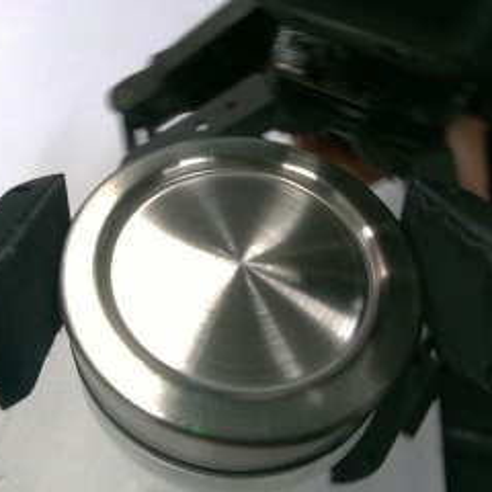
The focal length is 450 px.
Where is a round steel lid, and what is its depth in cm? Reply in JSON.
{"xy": [240, 285], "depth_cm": 8.3}
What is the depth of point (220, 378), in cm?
7.4
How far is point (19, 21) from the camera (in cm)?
39.7
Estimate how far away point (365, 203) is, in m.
0.095
